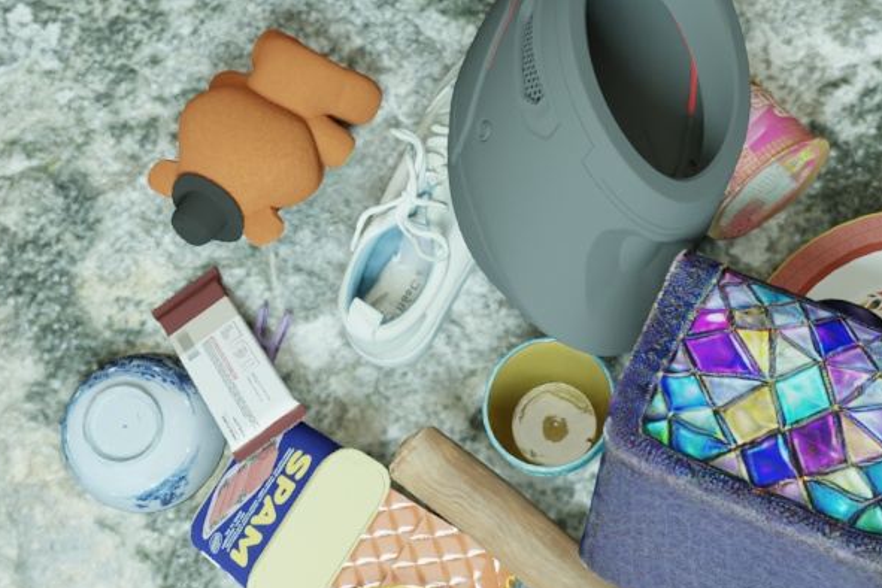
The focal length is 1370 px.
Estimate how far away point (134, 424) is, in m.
0.904
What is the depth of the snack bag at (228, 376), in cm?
91.9
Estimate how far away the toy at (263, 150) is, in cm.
92.7
